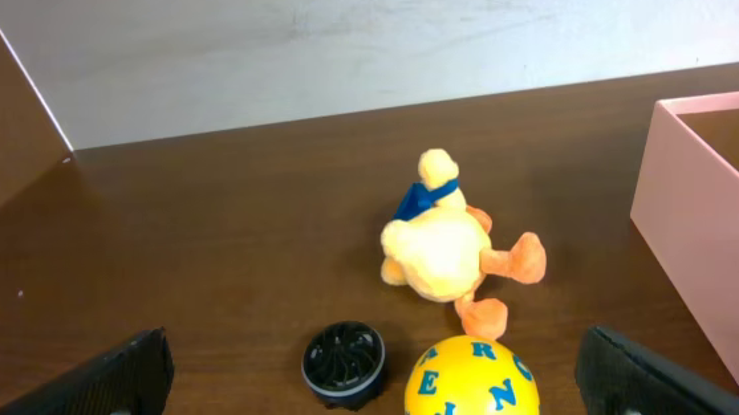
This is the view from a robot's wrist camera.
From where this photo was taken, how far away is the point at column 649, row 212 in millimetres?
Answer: Approximately 319 millimetres.
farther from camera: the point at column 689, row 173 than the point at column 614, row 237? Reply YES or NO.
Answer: NO
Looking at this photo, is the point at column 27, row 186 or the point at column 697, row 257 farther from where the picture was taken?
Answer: My answer is the point at column 27, row 186.
